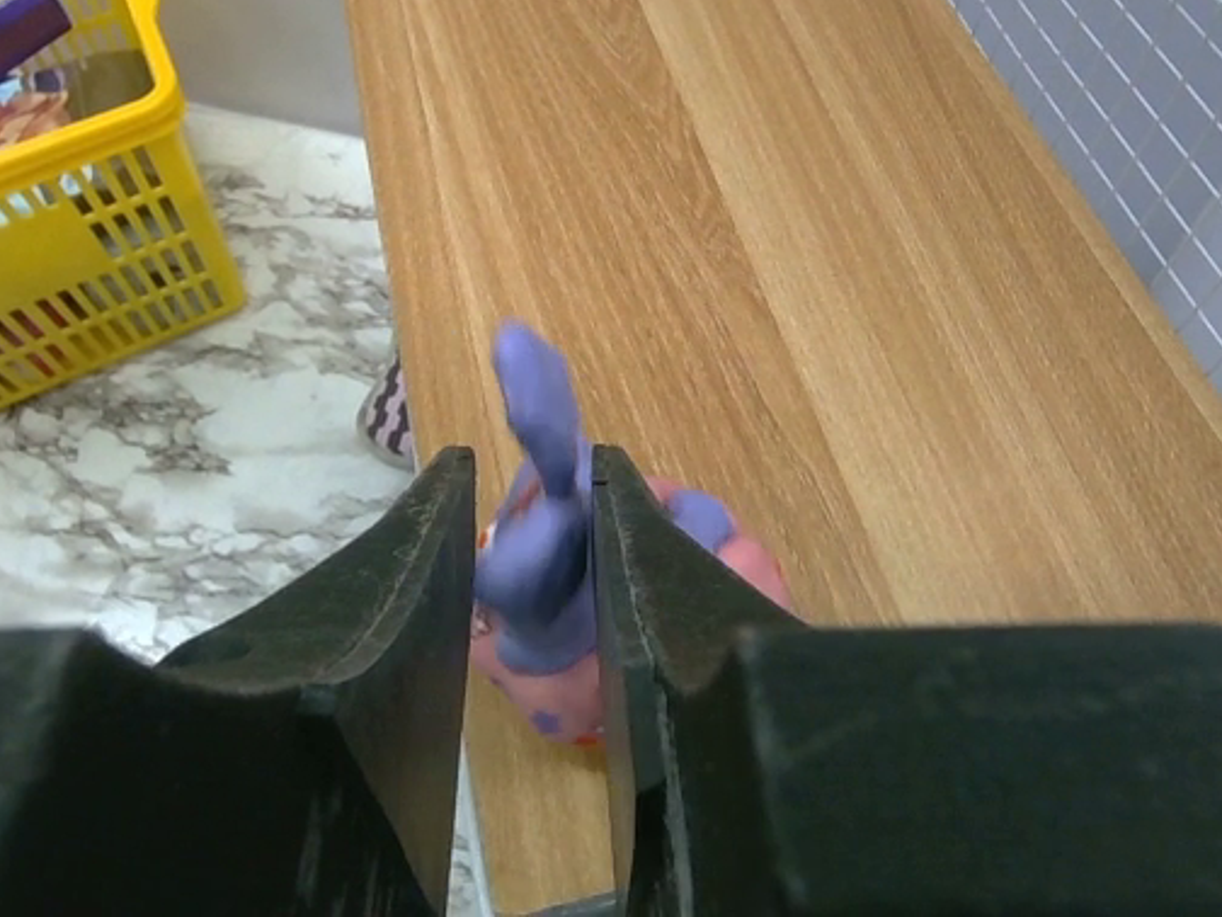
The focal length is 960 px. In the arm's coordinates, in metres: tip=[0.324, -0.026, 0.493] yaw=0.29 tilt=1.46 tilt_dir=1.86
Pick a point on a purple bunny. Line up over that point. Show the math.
Purple bunny: at (541, 554)
Spot straight below the gripper: (535, 465)
Error right in the image ≈ 0.000 m
Error up in the image ≈ -0.011 m
Image right, in the arm's axes = (cos(yaw), sin(yaw)) = (cos(0.29), sin(0.29)) = (0.958, 0.286)
Image up, in the arm's axes = (-sin(yaw), cos(yaw)) = (-0.286, 0.958)
Move = error right * image right + error up * image up = 0.000 * (0.958, 0.286) + (-0.011) * (-0.286, 0.958) = (0.003, -0.011) m
New position = tip + move = (0.324, -0.026) + (0.003, -0.011) = (0.327, -0.037) m
Length of the move = sqrt(0.003^2 + (-0.011)^2) = 0.011 m
Lined up before moving (within 0.02 m)? 0.011 < 0.02, so yes
